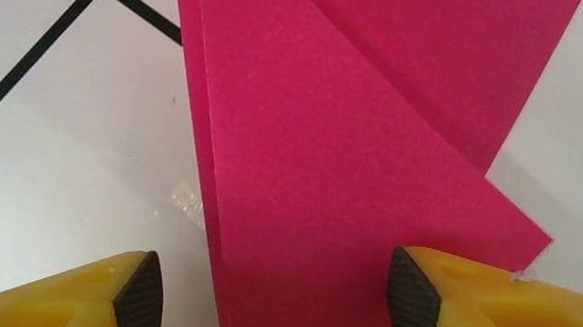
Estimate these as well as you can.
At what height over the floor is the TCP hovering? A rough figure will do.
23 millimetres
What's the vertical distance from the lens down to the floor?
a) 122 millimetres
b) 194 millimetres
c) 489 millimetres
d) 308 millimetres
a
